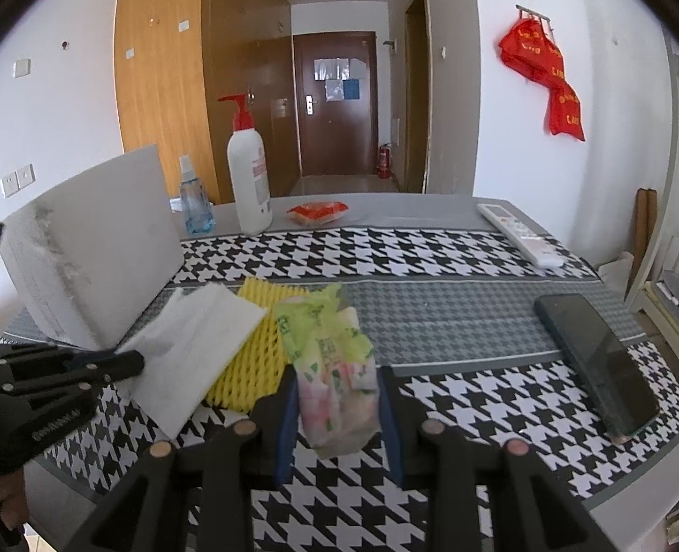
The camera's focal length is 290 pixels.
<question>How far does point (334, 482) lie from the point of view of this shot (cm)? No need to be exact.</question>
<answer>12 cm</answer>
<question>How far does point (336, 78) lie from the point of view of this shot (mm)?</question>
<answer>3031 mm</answer>
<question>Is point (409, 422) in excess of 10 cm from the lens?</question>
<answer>No</answer>
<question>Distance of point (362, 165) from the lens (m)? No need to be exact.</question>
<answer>3.67 m</answer>
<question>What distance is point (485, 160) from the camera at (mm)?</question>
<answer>1136 mm</answer>
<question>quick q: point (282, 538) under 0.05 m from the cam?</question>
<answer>No</answer>
